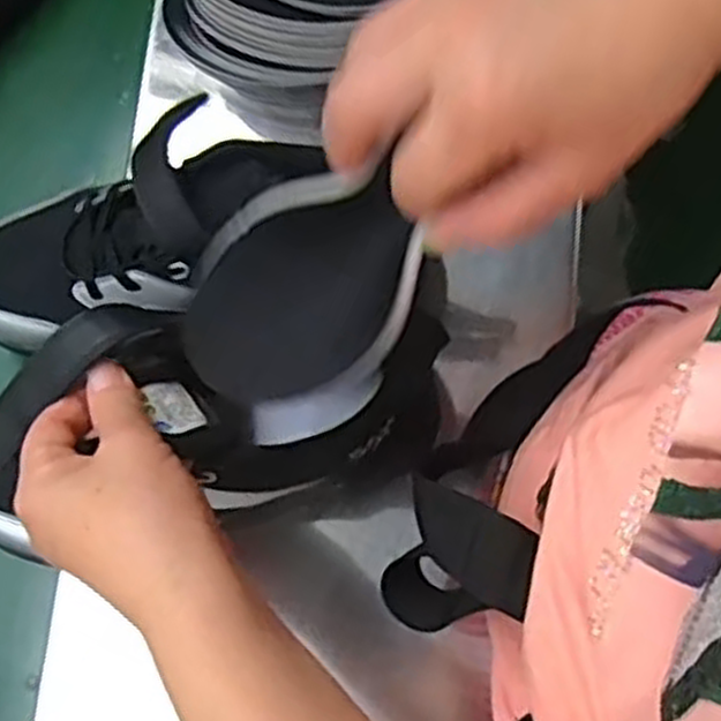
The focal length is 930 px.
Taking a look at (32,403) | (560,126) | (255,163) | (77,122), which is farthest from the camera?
(77,122)

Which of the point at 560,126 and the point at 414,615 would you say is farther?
the point at 414,615

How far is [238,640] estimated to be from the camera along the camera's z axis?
0.928 feet

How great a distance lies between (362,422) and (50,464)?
0.429 ft

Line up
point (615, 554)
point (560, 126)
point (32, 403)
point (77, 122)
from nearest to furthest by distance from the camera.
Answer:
1. point (560, 126)
2. point (615, 554)
3. point (32, 403)
4. point (77, 122)

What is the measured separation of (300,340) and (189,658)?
11.6 cm

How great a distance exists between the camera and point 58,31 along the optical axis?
554mm

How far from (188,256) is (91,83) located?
7.90 inches

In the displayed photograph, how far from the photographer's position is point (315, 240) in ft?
1.063

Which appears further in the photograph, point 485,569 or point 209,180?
point 209,180

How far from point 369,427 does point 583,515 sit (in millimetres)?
119

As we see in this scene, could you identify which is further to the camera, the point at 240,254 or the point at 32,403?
the point at 32,403

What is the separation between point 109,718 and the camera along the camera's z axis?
0.424 m

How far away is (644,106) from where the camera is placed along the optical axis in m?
0.257

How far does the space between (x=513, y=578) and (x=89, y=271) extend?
227 mm

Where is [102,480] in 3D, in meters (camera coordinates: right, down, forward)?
(-0.088, 0.041, 0.308)

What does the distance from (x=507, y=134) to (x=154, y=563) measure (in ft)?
0.554

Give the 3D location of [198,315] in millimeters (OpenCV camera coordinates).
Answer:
(-58, -16, 330)

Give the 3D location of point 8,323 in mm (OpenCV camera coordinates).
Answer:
(-166, -17, 427)

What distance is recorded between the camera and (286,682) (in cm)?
28.1

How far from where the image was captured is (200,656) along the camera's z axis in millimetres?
281

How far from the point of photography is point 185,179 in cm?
39.5

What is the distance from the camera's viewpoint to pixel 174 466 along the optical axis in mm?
318
